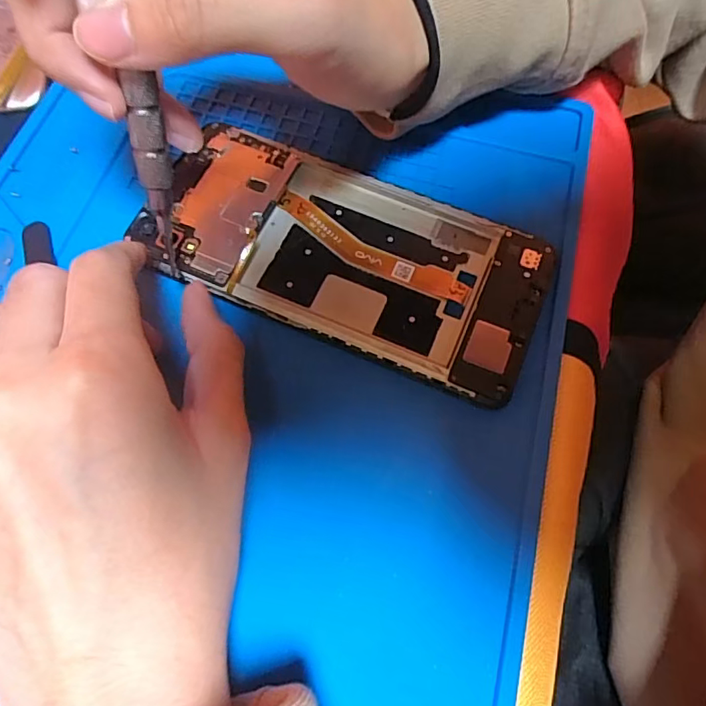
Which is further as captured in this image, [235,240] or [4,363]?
[235,240]

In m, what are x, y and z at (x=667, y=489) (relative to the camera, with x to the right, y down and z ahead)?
(0.195, 0.085, 0.328)

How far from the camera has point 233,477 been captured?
0.14m

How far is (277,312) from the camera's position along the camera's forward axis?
186 mm

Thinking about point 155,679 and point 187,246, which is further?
point 187,246

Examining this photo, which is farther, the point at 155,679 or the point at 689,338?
the point at 689,338

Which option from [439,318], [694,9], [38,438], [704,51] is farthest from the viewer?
[704,51]

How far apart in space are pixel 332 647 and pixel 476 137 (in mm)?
200

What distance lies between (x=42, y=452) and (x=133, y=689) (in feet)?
0.18

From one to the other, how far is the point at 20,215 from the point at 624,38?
0.24 m

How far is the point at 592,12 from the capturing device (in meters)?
0.19

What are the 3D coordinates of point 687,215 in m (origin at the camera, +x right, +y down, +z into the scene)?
(0.319, -0.131, 0.504)

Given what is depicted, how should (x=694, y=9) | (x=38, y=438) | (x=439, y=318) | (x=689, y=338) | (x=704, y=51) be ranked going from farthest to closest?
(x=689, y=338) > (x=704, y=51) > (x=694, y=9) > (x=439, y=318) > (x=38, y=438)

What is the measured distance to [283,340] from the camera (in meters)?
0.19

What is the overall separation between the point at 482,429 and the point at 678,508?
22.2 cm

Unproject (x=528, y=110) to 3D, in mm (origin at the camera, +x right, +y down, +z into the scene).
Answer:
(78, -107, 235)

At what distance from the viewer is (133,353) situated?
0.12 m

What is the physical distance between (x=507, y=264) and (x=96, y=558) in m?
0.16

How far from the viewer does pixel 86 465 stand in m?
0.11

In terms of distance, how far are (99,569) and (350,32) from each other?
0.14 metres

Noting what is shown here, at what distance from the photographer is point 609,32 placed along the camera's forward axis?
201 millimetres

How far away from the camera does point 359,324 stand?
18.7 centimetres

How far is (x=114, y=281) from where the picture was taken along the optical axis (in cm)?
13.6
